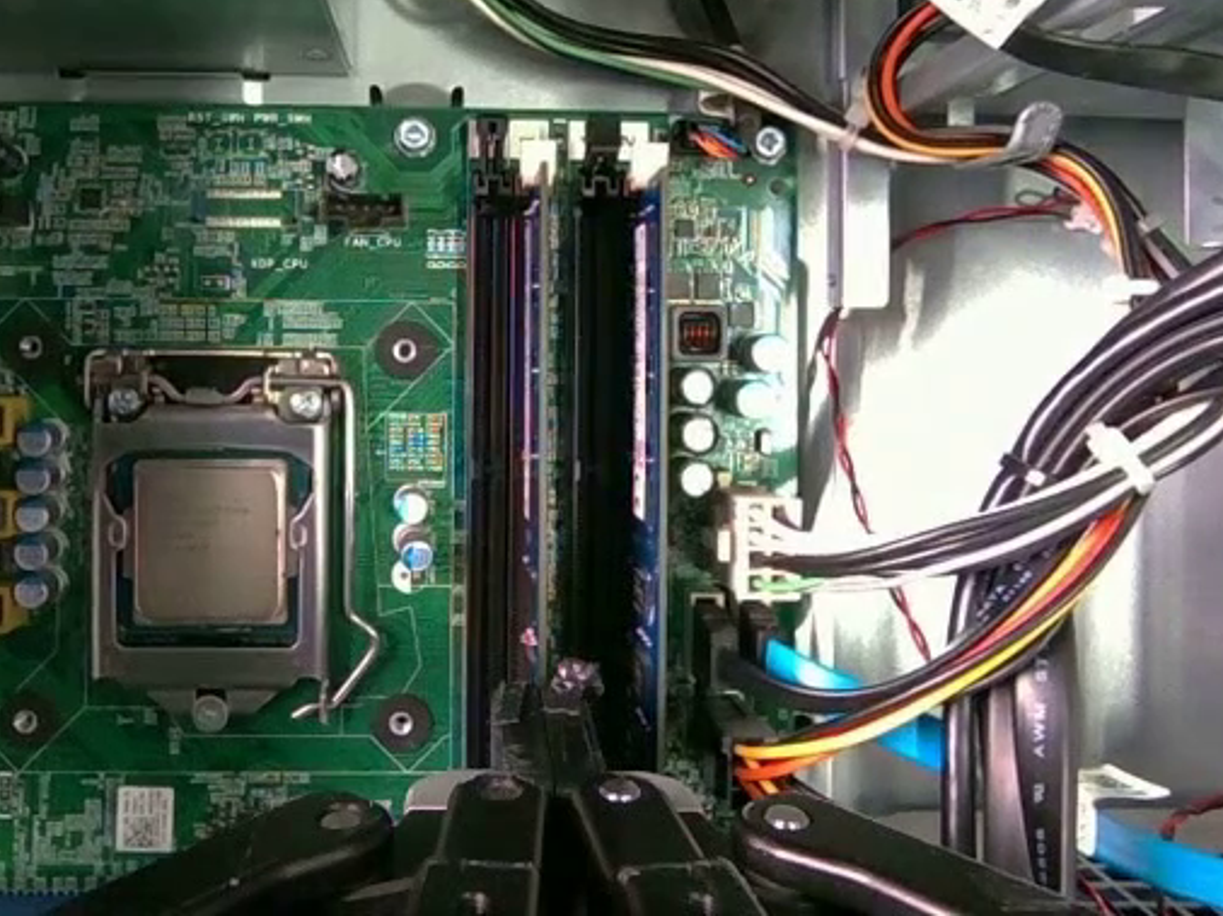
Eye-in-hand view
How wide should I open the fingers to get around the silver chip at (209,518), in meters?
I'd put it at 0.029 meters.
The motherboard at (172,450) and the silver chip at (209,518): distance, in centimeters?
Roughly 1.5 centimeters in a straight line.
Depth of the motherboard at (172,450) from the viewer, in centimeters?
Estimated at 18.8 centimeters.
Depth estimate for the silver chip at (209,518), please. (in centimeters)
18.7 centimeters.
